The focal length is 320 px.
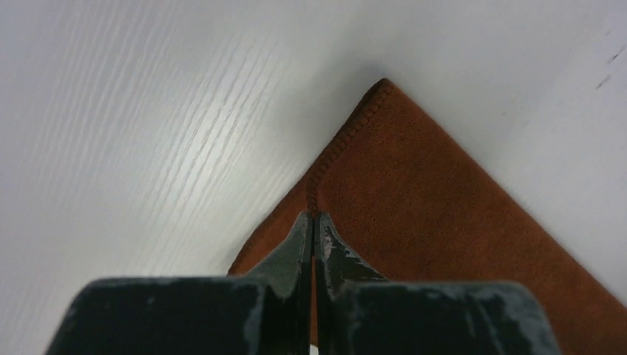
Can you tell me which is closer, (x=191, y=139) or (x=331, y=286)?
(x=331, y=286)

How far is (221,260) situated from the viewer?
221 millimetres

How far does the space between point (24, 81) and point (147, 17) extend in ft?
0.257

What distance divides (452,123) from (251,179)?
0.433ft

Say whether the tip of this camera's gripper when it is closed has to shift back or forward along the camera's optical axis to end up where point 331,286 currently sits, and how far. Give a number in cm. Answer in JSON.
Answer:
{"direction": "back", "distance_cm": 8.0}

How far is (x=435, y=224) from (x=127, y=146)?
203mm

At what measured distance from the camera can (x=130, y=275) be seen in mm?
220

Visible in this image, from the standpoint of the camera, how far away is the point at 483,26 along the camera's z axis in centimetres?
18.3

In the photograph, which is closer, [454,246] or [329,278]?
[329,278]

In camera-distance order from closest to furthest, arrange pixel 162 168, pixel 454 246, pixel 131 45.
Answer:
pixel 131 45 → pixel 162 168 → pixel 454 246

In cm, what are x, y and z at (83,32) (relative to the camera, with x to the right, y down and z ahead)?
(-12.5, -7.8, 16.9)

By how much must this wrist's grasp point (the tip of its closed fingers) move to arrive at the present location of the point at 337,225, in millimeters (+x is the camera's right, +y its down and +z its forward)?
(14, 12, 61)

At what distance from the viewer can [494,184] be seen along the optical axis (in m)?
0.212

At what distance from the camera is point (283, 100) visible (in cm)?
18.8

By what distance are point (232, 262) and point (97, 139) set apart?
0.113 metres

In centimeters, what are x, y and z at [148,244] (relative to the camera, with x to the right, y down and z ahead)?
(-11.4, 4.4, 21.3)

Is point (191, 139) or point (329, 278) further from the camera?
point (191, 139)

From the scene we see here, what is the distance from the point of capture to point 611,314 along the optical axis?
0.254m

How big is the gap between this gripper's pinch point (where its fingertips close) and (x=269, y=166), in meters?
0.065

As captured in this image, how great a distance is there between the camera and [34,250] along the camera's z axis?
209 mm

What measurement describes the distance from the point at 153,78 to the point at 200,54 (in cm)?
3.0

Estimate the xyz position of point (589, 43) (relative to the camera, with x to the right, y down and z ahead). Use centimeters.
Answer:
(16.3, -8.1, 19.0)

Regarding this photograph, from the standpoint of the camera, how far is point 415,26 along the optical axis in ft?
0.591

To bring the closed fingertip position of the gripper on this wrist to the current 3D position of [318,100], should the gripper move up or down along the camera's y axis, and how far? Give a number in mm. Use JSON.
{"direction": "up", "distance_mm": 65}

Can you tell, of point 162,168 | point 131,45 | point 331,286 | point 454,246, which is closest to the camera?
point 331,286

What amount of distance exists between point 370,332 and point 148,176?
20.1 centimetres

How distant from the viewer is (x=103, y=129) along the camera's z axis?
186 millimetres
